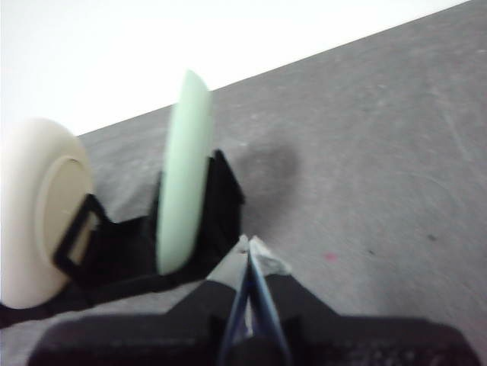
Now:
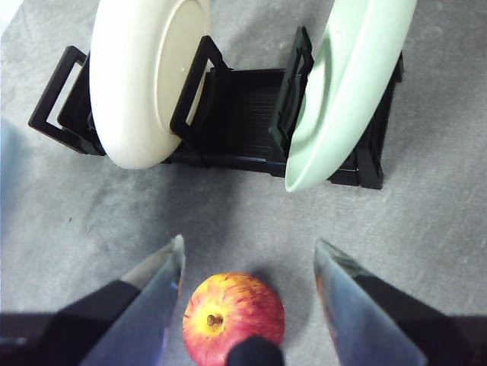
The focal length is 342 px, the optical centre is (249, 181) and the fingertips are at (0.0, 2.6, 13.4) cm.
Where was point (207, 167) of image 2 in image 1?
[91, 307]
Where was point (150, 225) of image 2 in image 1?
out of view
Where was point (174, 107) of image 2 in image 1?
[56, 242]
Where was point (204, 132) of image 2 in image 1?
[90, 273]
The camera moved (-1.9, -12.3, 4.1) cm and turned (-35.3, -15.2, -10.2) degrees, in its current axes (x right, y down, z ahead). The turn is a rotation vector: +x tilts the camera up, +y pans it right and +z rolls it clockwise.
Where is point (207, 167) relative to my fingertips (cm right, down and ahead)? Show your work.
In image 1: (91, 307)
Lens distortion: small
Without the rotation = (91, 307) rotated by (35.3, 15.2, 10.2) degrees = (195, 68)
Disparity in y = 68 − 167 = -99 px
Pixels from centre = 68 − 181 = -113 px
Depth = (focal length × move down − pixels from centre × move ahead) ÷ disparity = (342 × (-12.3) − (-113) × 4.1) ÷ (-99) = (-4206.6 − (-463.3)) ÷ (-99) = -3743.3 ÷ (-99) = 37.8 cm
Right of the camera = (x − centre x) × depth ÷ focal length = (207 − 249) × 37.8 ÷ 342 = -4.6 cm
Down from the camera = (y − centre y) × depth ÷ focal length = (167 − 181) × 37.8 ÷ 342 = -1.5 cm
Offset = (right, down, depth) − fingertips = (-4.6, -1.5, 37.8) − (0.0, 2.6, 13.4) = (-4.6, -4.1, 24.4) cm
Between the fingers? no
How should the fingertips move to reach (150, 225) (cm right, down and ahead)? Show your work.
In image 1: out of view, so can't triangulate
Depth ≈ 37.6 cm
Right of the camera = (x − centre x) × depth ÷ focal length = (150 − 249) × 37.6 ÷ 342 = -10.9 cm
Down from the camera = (y − centre y) × depth ÷ focal length = (225 − 181) × 37.6 ÷ 342 = 4.8 cm
Offset = (right, down, depth) − fingertips = (-10.9, 4.8, 37.6) − (0.0, 2.6, 13.4) = (-10.9, 2.2, 24.2) cm
Between the fingers? no
